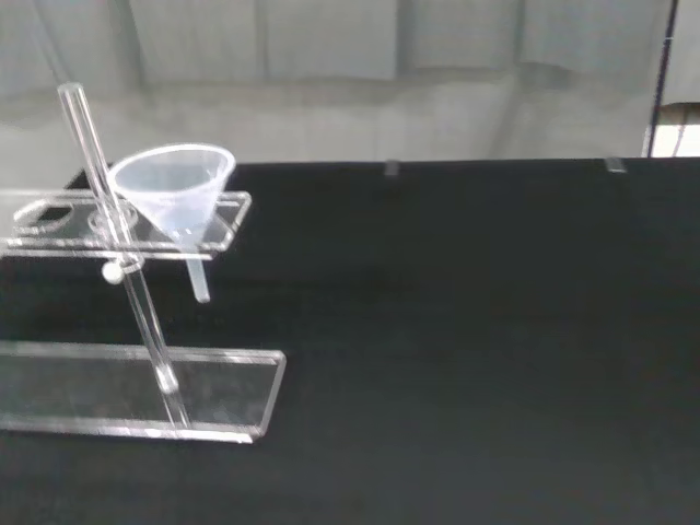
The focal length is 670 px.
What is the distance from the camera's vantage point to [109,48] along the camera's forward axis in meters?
1.041

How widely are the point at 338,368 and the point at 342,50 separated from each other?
22.81 inches

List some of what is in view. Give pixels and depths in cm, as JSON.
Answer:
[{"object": "stand", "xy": [141, 383], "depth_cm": 62.1}]

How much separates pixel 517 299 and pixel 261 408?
28.4cm

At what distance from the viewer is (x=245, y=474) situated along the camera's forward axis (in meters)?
0.532

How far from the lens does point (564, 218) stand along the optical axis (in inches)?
31.76

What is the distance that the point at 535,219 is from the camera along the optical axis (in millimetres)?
809

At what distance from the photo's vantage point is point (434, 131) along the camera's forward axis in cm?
110.2

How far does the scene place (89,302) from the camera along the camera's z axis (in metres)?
0.732

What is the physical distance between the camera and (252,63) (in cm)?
104.7

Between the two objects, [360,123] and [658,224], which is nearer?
[658,224]

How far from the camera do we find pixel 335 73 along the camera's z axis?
1.049m

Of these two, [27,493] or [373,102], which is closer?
[27,493]

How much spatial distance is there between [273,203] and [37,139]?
496 millimetres

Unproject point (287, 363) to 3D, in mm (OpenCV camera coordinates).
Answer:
(-62, 95, 632)

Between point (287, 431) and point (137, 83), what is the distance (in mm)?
729

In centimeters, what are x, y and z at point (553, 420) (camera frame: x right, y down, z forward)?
(16.6, 13.0, 55.6)

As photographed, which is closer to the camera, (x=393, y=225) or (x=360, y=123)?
(x=393, y=225)
